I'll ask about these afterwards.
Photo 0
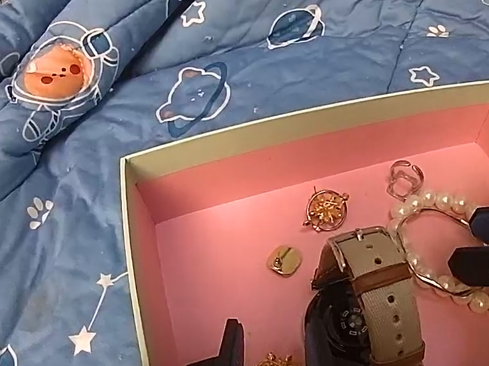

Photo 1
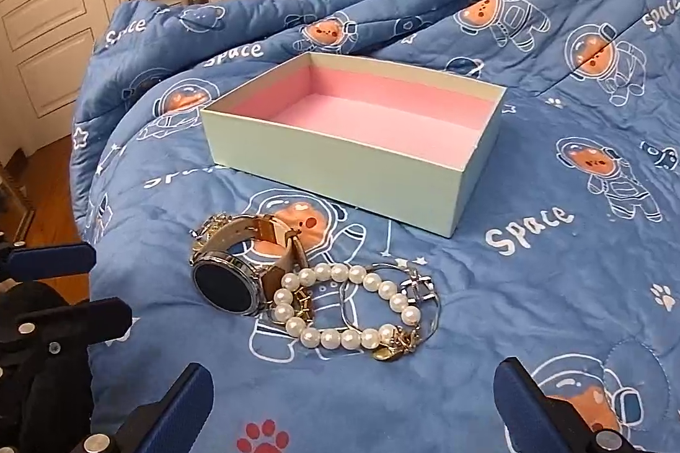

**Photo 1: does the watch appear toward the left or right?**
left

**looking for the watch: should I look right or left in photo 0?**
right

